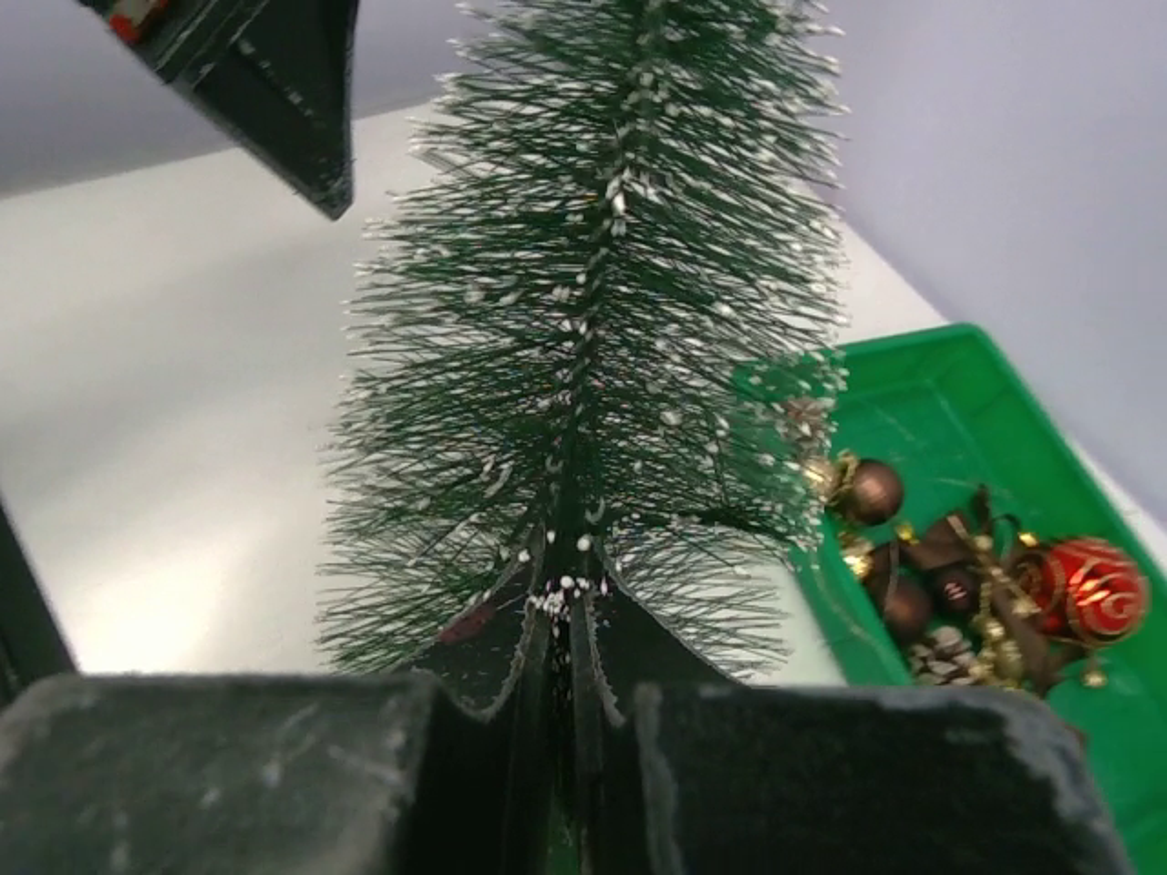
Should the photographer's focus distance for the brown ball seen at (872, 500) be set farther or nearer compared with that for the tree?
farther
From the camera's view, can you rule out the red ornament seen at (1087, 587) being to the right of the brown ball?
no
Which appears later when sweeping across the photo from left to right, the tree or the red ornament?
the red ornament
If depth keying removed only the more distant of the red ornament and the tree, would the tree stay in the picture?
yes
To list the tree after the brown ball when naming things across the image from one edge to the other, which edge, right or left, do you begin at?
right
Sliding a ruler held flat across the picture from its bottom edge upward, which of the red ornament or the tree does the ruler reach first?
the red ornament
